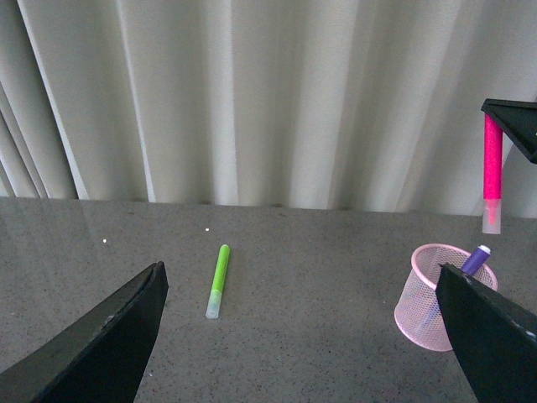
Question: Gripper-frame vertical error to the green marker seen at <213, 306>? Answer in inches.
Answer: down 10.2 inches

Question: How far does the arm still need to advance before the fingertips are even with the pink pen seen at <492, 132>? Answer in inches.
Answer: approx. 7.7 inches

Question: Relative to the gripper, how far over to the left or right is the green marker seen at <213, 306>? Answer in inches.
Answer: left 3.1 inches

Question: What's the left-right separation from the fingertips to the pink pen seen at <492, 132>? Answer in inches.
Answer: right 7.1 inches

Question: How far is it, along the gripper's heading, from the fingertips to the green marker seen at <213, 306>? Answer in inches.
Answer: approx. 9.2 inches

